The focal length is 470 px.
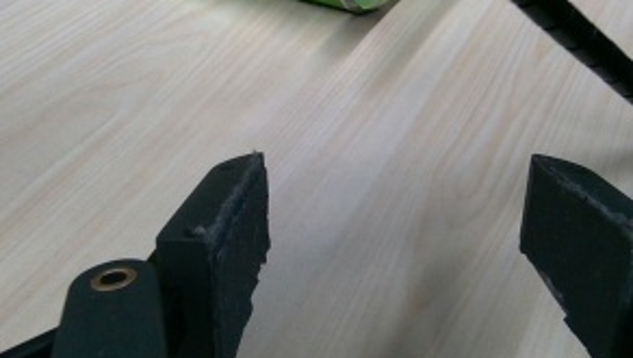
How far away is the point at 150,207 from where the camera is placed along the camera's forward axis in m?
0.196

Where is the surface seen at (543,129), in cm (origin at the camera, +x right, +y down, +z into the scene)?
(10.4, -2.3, 20.8)

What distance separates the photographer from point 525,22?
0.834 ft

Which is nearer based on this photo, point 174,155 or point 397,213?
point 397,213

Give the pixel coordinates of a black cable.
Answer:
[566,18]

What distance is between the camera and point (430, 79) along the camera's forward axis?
0.759 feet

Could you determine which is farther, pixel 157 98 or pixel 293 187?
pixel 157 98

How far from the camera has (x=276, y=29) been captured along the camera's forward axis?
10.28 inches

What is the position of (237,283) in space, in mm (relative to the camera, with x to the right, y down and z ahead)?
(-13, 18, 83)

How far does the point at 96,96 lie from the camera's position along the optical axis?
23.6 centimetres

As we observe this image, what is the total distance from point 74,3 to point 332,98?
0.571 feet

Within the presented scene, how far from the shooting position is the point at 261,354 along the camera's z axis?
159 mm

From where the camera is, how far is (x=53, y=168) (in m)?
0.211

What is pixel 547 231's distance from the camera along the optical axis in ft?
0.298

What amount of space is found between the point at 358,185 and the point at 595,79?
13.8 centimetres

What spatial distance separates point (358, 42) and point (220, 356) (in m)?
0.207

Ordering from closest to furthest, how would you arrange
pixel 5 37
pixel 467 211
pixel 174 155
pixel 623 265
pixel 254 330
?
pixel 623 265 < pixel 254 330 < pixel 467 211 < pixel 174 155 < pixel 5 37

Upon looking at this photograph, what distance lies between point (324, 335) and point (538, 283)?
0.260ft
